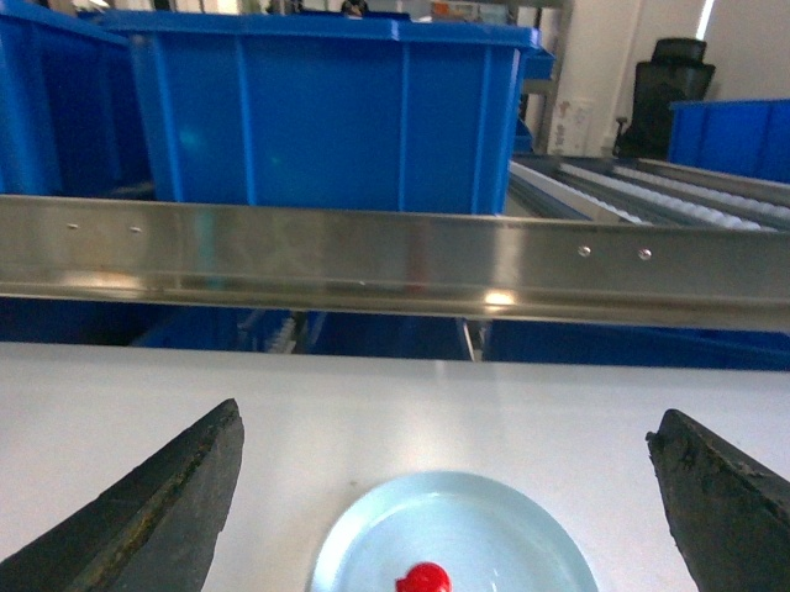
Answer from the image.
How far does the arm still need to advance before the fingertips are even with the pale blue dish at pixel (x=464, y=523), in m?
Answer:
Around 0.162 metres forward.
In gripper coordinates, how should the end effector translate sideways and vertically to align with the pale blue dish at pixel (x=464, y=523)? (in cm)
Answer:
The gripper should go 3.4 centimetres right and 25.8 centimetres down.
